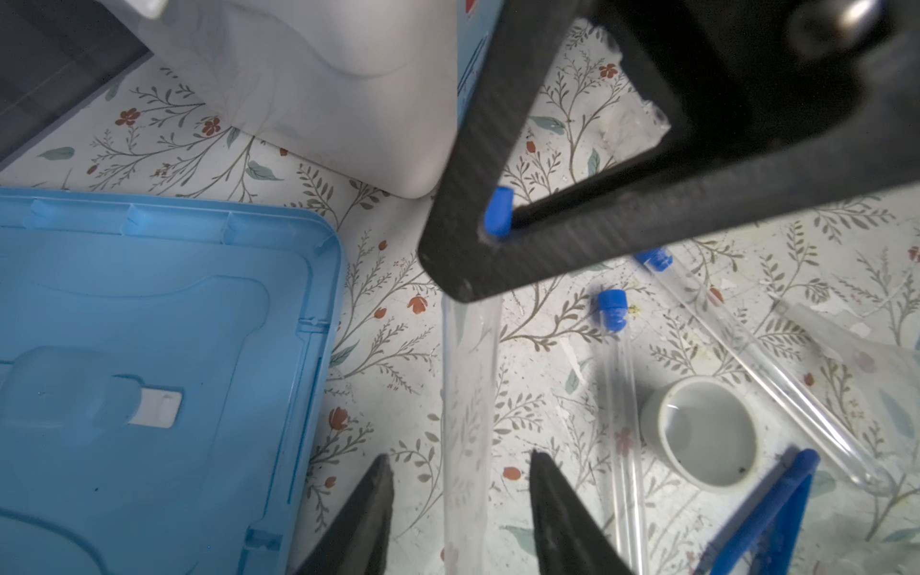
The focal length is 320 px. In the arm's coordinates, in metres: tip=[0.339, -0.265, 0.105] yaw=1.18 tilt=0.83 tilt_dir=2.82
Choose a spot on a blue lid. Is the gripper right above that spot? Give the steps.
Blue lid: at (611, 298)
Going straight down, the gripper lands at: (471, 448)
Gap right in the image ≈ 0.084 m
Gap up in the image ≈ 0.075 m
Image right, in the arm's axes = (cos(yaw), sin(yaw)) = (cos(1.18), sin(1.18)) = (0.381, 0.925)
Image up, in the arm's axes = (-sin(yaw), cos(yaw)) = (-0.925, 0.381)
Move = gap right · image right + gap up · image up = 0.084 · (0.381, 0.925) + 0.075 · (-0.925, 0.381) = (-0.037, 0.106) m
Goal = tip + move = (0.339, -0.265) + (-0.037, 0.106) = (0.302, -0.159) m
Distance to move = √((-0.037)² + 0.106²) = 0.112 m
Lined up (within 0.02 m)? 0.112 ≥ 0.02, so no
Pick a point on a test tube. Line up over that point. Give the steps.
Test tube: at (787, 390)
Going straight down, the gripper lands at: (471, 448)
Gap right in the image ≈ 0.176 m
Gap up in the image ≈ 0.026 m
Image right, in the arm's axes = (cos(yaw), sin(yaw)) = (cos(1.18), sin(1.18)) = (0.381, 0.925)
Image up, in the arm's axes = (-sin(yaw), cos(yaw)) = (-0.925, 0.381)
Move = gap right · image right + gap up · image up = 0.176 · (0.381, 0.925) + 0.026 · (-0.925, 0.381) = (0.043, 0.173) m
Goal = tip + move = (0.339, -0.265) + (0.043, 0.173) = (0.382, -0.092) m
Distance to move = √(0.043² + 0.173²) = 0.178 m
Lined up already (within 0.02 m)? 0.178 ≥ 0.02, so no
